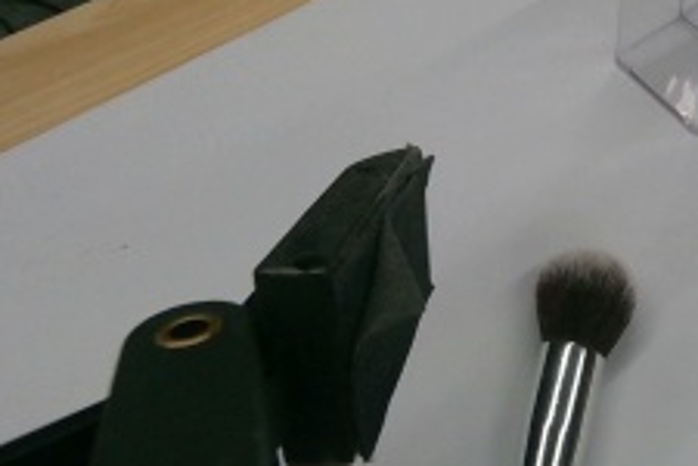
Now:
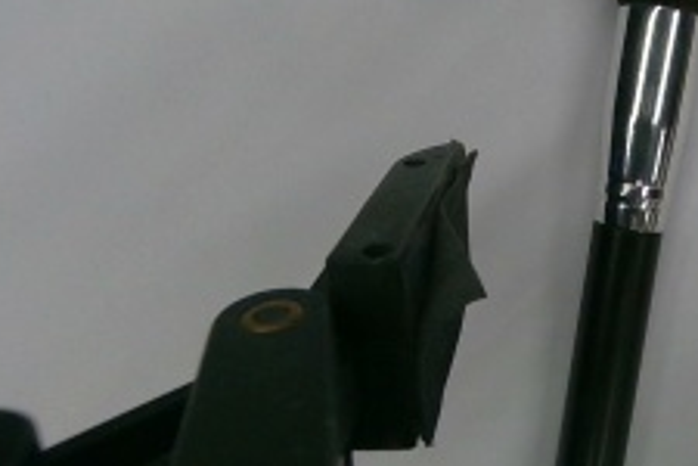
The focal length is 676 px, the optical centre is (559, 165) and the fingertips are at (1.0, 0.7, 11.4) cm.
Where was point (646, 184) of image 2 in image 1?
out of view
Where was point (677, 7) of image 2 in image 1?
[584, 345]
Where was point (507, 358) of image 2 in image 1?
out of view
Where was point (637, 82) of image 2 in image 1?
[551, 397]
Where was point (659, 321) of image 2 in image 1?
out of view
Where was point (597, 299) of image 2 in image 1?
out of view
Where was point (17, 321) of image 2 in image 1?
out of view
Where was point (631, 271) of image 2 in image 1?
out of view
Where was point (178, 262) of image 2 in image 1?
out of view
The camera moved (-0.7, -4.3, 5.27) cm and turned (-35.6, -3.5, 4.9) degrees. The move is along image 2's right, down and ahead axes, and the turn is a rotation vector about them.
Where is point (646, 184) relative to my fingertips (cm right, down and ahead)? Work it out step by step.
Match in image 1: out of view, so can't triangulate
Depth by eye: about 15.6 cm
Right of the camera = (x - centre x) * depth / focal length = (646 - 559) * 15.6 / 676 = 2.0 cm
Down from the camera = (y - centre y) * depth / focal length = (184 - 165) * 15.6 / 676 = 0.4 cm
From the fingertips = (right, down, depth) - fingertips = (2.0, 0.4, 15.6) - (1.0, 0.7, 11.4) = (1.0, -0.3, 4.2) cm
Would the fingertips close on that exact spot? no
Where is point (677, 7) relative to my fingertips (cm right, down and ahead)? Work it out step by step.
Match in image 1: (584, 345)
Lens distortion: small
Without the rotation = (584, 345) rotated by (35.6, 3.5, -4.9) degrees = (625, -95)
Parallax in y = -95 - 7 = -102 px
Pixels from centre = -95 - 165 = -260 px
Depth = (focal length * move down - pixels from centre * move ahead) / parallax = (676 * (-4.3) - (-260) * 5.27) / (-102) = (-2906.8 - (-1370.2)) / (-102) = -1536.6 / (-102) = 15.1 cm
Right of the camera = (x - centre x) * depth / focal length = (677 - 559) * 15.1 / 676 = 2.6 cm
Down from the camera = (y - centre y) * depth / focal length = (7 - 165) * 15.1 / 676 = -3.5 cm
From the fingertips = (right, down, depth) - fingertips = (2.6, -3.5, 15.1) - (1.0, 0.7, 11.4) = (1.6, -4.2, 3.7) cm
Would the fingertips close on that exact spot? no
